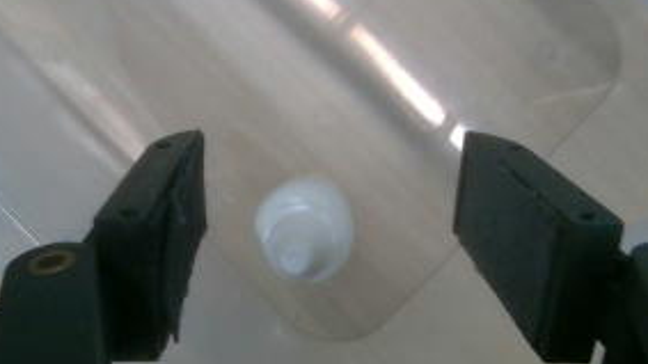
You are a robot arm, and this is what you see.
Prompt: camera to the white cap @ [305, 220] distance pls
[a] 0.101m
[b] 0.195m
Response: [b] 0.195m

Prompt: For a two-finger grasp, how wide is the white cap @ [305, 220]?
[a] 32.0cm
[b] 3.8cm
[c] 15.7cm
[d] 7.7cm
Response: [b] 3.8cm

